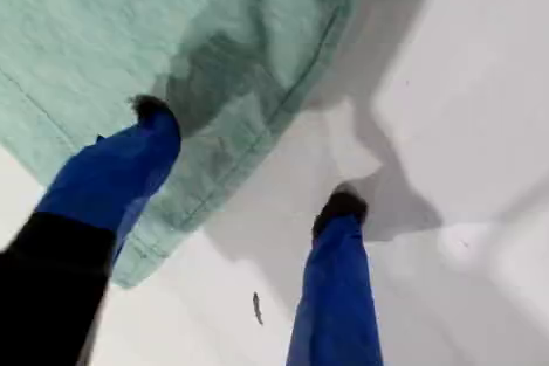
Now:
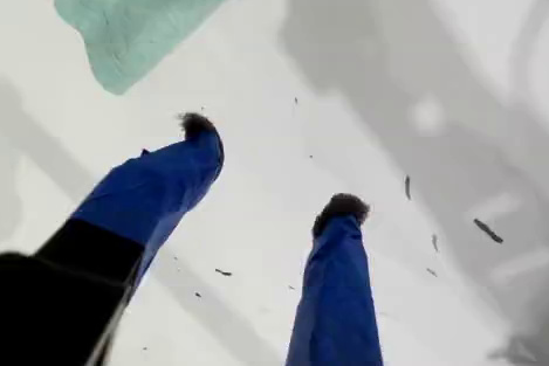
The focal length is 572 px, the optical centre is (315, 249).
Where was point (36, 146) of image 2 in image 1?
out of view
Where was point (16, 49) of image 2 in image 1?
out of view
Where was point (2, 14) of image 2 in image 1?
out of view
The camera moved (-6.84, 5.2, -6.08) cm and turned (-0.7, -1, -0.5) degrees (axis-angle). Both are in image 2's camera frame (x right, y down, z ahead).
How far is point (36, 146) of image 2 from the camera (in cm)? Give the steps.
In image 1: out of view, so can't triangulate
Depth ≈ 34.7 cm
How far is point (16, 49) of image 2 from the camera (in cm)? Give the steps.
In image 1: out of view, so can't triangulate
Depth ≈ 31.3 cm
